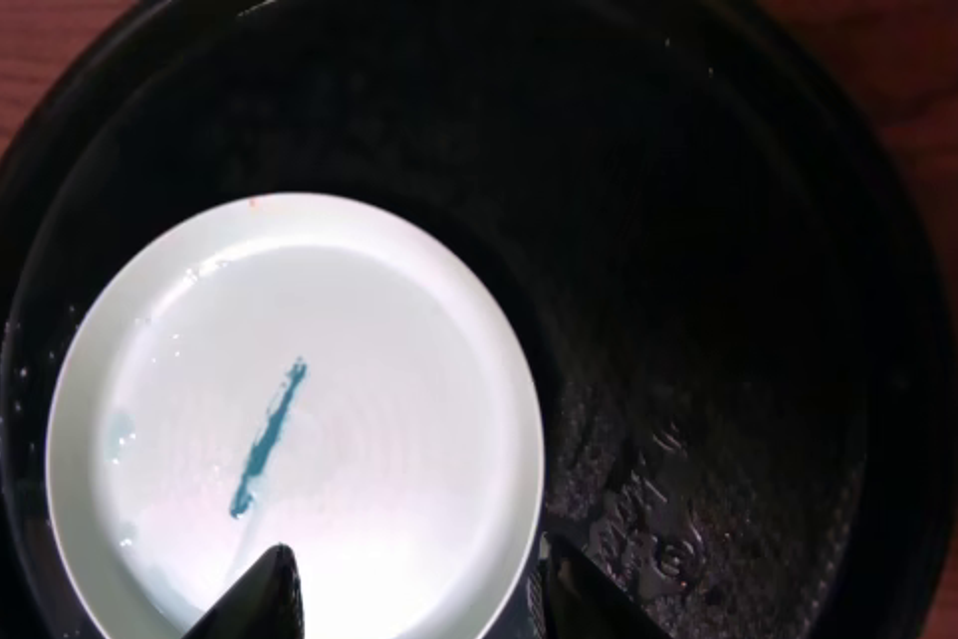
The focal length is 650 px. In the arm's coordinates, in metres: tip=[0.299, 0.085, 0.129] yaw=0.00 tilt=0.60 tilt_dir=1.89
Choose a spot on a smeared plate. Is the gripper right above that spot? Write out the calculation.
Smeared plate: pixel (297, 407)
Where the gripper would land: (482, 510)
Offset right in the picture ≈ -0.067 m
Offset up in the picture ≈ 0.036 m
Picture right, in the arm's axes = (cos(yaw), sin(yaw)) = (cos(0.00), sin(0.00)) = (1.000, 0.000)
Picture up, in the arm's axes = (-sin(yaw), cos(yaw)) = (0.000, 1.000)
Move = offset right · picture right + offset up · picture up = -0.067 · (1.000, 0.000) + 0.036 · (0.000, 1.000) = (-0.067, 0.036) m
Goal = tip + move = (0.299, 0.085) + (-0.067, 0.036) = (0.232, 0.121) m
Length of the move = √((-0.067)² + 0.036²) = 0.076 m
Lined up (within 0.02 m)? 0.076 ≥ 0.02, so no
